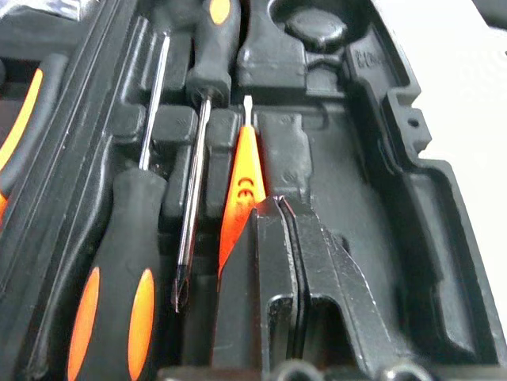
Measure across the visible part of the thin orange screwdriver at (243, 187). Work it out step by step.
Physical size ≈ 1.3 cm
Edge pixels: (229, 185), (265, 191)
Size in the image = √((265 - 229)² + (191 - 185)²) = 36 px
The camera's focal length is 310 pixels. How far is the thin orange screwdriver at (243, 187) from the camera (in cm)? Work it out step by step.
Distance from the camera = focal length × physical size / size in the image = 310 × 1.3 / 36 = 11.2 cm
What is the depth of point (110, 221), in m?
0.107
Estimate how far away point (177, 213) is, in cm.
11.2
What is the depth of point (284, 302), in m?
0.056
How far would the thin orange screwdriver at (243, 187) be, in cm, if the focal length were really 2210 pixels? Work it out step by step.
Distance from the camera = focal length × physical size / size in the image = 2210 × 1.3 / 36 = 79.8 cm
